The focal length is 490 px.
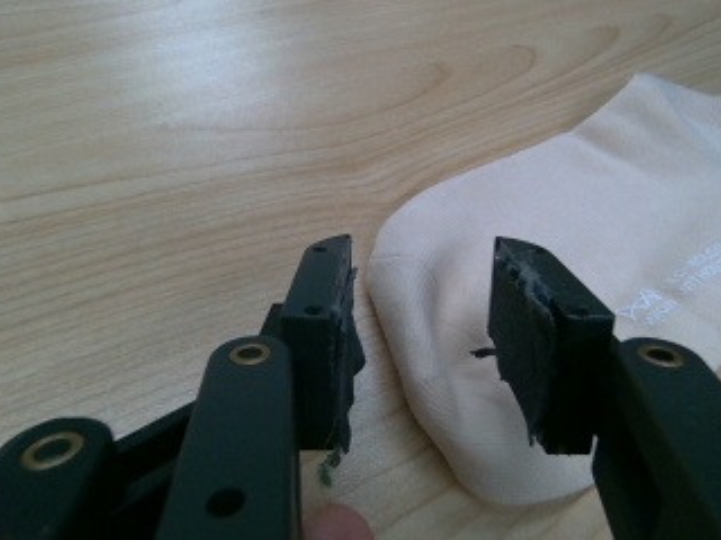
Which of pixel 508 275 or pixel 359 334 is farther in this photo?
pixel 359 334

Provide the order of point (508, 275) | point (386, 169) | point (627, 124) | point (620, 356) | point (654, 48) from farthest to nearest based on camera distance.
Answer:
1. point (654, 48)
2. point (627, 124)
3. point (386, 169)
4. point (508, 275)
5. point (620, 356)

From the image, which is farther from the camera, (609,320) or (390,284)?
(390,284)

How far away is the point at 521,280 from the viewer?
0.084 meters

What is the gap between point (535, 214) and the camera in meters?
0.140

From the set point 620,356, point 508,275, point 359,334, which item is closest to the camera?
point 620,356

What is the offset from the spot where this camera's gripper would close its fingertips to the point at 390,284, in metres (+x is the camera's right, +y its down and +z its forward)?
(-0.005, -0.004, 0.004)

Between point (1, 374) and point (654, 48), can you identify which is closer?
point (1, 374)

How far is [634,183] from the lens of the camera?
0.157 metres

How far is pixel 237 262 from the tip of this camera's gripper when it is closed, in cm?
4.5

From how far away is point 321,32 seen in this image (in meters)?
0.172

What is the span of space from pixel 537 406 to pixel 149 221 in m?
0.099

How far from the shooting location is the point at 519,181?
14.7cm

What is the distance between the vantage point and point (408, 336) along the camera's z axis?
4.35 inches

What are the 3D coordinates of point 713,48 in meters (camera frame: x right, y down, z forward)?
(0.157, -0.099, 0.211)

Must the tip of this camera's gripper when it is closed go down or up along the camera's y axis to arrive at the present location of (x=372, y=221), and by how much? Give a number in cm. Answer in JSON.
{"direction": "up", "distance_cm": 2.1}

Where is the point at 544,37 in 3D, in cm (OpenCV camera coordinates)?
(7.4, -9.4, 19.4)

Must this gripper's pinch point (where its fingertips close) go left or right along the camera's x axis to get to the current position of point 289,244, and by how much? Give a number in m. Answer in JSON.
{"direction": "left", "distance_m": 0.031}

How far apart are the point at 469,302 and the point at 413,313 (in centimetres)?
1.4

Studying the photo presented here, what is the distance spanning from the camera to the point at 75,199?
0.404 feet

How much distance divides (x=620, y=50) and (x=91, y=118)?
0.650 feet

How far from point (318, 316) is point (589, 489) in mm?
70

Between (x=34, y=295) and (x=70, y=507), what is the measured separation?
7.6 centimetres

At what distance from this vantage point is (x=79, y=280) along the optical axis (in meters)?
0.113

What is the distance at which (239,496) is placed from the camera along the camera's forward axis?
0.164 feet

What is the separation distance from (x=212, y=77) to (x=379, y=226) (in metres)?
0.073

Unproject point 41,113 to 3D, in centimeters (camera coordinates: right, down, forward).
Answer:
(-8.7, -4.3, 13.5)
